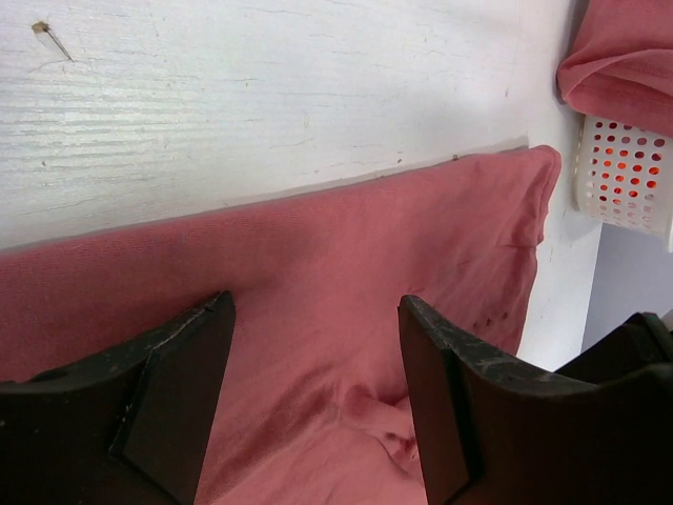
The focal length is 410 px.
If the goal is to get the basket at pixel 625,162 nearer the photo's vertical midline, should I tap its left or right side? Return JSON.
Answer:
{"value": "right"}
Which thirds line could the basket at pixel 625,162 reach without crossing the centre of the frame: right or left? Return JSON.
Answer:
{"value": "right"}
